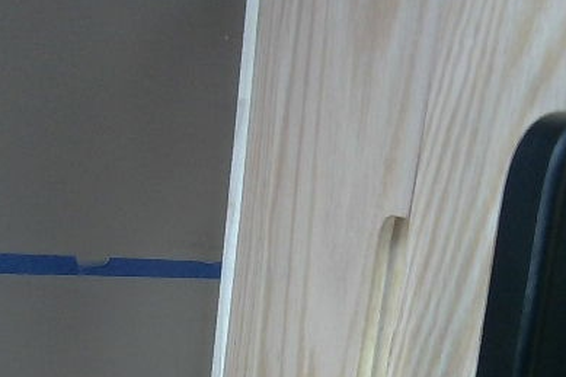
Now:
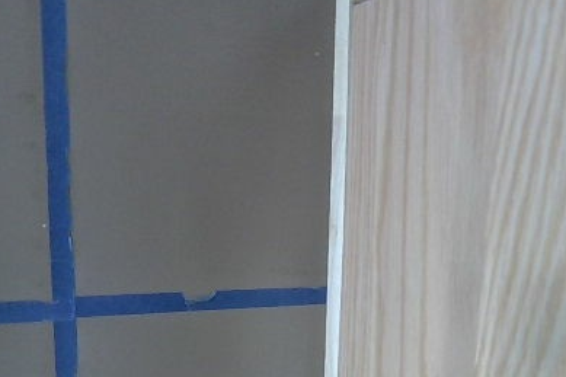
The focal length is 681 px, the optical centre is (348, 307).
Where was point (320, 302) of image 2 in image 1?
[213, 276]
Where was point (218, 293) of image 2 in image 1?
[112, 259]
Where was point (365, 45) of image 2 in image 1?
[270, 35]
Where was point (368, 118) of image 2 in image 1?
[269, 104]
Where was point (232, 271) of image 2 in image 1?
[127, 239]
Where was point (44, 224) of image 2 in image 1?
out of view
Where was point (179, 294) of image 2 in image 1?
[72, 258]
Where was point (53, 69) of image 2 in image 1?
out of view
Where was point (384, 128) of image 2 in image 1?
[282, 115]
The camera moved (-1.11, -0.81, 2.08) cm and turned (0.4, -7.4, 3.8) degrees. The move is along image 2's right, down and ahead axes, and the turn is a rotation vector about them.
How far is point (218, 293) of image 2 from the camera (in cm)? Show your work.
In image 1: (112, 259)
Lens distortion: small
Corrected for the turn = (112, 259) rotated by (-0.4, 7.4, -3.8) degrees = (204, 278)
Shift in y = 278 - 293 = -15 px
Pixels from centre = 278 - 307 = -29 px
Depth = (focal length × move down - pixels from centre × move ahead) / shift = (681 × (-0.81) - (-29) × 2.08) / (-15) = (-551.61 - (-60.32)) / (-15) = -491.29 / (-15) = 32.8 cm
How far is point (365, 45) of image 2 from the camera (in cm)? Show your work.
In image 1: (270, 35)
Lens distortion: small
Corrected for the turn = (270, 35) rotated by (-0.4, 7.4, -3.8) degrees = (341, 45)
Shift in x = 341 - 365 = -24 px
Pixels from centre = 341 - 348 = -7 px
Depth = (focal length × move right - pixels from centre × move ahead) / shift = (681 × (-1.11) - (-7) × 2.08) / (-24) = (-755.91 - (-14.56)) / (-24) = -741.35 / (-24) = 30.9 cm
